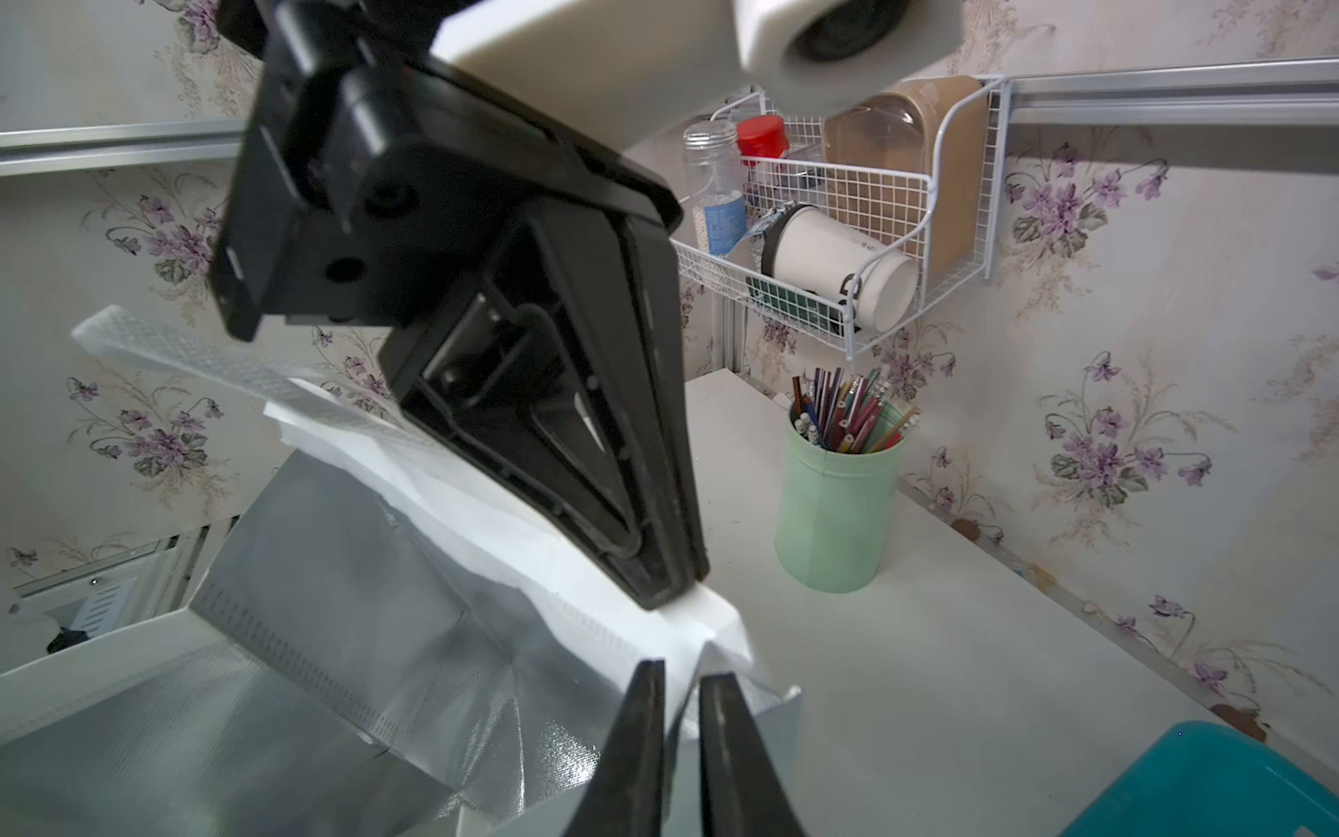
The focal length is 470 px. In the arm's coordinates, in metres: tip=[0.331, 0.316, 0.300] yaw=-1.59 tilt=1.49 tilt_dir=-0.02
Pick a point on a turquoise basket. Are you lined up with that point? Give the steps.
Turquoise basket: at (1211, 782)
Where the gripper would land, going straight down: (678, 698)
Error right in the image ≈ 0.276 m
Error up in the image ≈ 0.066 m (measured in the arm's xy plane; from this camera angle, the point appears below the landing spot)
Image right, in the arm's axes = (cos(yaw), sin(yaw)) = (cos(-1.59), sin(-1.59)) = (-0.019, -1.000)
Image up, in the arm's axes = (-sin(yaw), cos(yaw)) = (1.000, -0.019)
Move = error right · image right + error up · image up = 0.276 · (-0.019, -1.000) + 0.066 · (1.000, -0.019) = (0.061, -0.277) m
New position = tip + move = (0.331, 0.316) + (0.061, -0.277) = (0.392, 0.039) m
Length of the move = √(0.061² + (-0.277)²) = 0.284 m
Lined up (within 0.02 m)? 0.284 ≥ 0.02, so no
